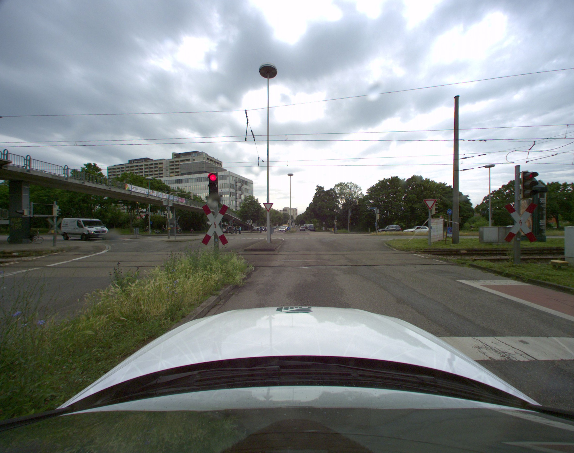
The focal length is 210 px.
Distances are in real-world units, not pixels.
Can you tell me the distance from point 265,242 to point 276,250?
16.1 feet

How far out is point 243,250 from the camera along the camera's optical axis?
1360cm

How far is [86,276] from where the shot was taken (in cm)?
662

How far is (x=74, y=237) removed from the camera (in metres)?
22.8

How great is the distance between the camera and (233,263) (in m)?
6.55

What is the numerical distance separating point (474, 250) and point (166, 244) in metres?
22.0

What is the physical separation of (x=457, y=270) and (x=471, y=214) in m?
53.5

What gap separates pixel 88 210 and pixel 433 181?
8200 centimetres

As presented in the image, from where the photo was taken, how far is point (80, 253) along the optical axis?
1295 cm

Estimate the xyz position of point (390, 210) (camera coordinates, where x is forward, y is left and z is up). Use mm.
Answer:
(50759, -23532, 3504)

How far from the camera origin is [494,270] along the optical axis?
680cm

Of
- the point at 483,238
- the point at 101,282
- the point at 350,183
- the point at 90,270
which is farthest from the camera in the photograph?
the point at 350,183

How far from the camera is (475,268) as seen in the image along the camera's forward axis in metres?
7.52

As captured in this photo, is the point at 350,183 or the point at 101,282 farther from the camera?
the point at 350,183

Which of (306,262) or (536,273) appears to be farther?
(306,262)

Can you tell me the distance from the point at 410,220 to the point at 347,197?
17.9 m

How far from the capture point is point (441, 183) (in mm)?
51663

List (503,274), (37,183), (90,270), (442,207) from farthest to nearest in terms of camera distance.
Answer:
1. (442,207)
2. (37,183)
3. (90,270)
4. (503,274)

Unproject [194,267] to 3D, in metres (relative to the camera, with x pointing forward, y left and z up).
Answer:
(5.19, 2.34, -1.02)

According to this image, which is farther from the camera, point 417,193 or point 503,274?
point 417,193

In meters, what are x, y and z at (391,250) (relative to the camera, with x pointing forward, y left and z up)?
(13.44, -6.27, -1.55)

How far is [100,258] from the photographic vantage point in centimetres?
1077

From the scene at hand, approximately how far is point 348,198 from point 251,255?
55.1 m
